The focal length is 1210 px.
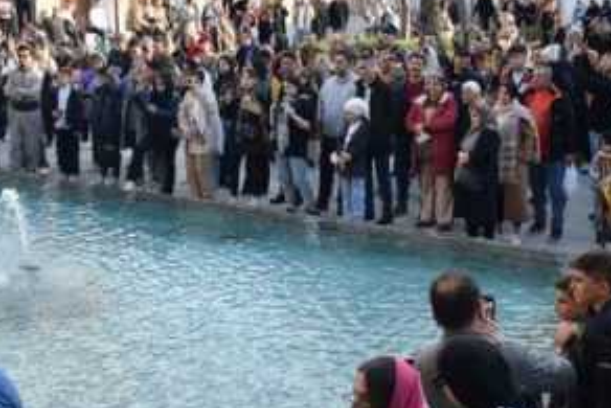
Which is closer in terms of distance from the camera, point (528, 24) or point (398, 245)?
point (398, 245)

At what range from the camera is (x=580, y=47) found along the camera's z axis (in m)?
13.5

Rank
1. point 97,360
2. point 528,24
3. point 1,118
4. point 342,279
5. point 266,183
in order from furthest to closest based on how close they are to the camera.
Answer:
point 528,24 > point 1,118 > point 266,183 > point 342,279 > point 97,360

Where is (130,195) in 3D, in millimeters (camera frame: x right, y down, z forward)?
(-2041, -101, 14132)

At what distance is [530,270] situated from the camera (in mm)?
10785

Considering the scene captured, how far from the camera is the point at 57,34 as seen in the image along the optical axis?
23.8 metres

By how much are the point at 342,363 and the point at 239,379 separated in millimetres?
767

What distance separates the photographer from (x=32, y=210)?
1387 centimetres

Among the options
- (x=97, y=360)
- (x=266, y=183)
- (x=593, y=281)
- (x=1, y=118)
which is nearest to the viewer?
(x=593, y=281)

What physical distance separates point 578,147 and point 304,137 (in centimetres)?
287

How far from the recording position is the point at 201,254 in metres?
11.7

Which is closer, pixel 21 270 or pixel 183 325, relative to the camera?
pixel 183 325

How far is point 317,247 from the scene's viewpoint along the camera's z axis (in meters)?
11.9

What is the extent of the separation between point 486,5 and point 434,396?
26.7 meters

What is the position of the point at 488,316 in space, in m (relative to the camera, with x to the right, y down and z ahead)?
(0.71, 0.44, 4.69)

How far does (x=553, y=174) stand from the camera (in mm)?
11620

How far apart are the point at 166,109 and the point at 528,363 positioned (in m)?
9.80

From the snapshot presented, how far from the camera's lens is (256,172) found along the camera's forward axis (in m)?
13.4

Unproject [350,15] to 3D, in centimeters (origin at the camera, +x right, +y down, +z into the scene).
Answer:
(130, -544, 3460)

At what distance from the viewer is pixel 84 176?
603 inches

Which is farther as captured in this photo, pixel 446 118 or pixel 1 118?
pixel 1 118

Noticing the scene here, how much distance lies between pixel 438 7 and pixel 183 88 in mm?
13090

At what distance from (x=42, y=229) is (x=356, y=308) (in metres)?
4.49
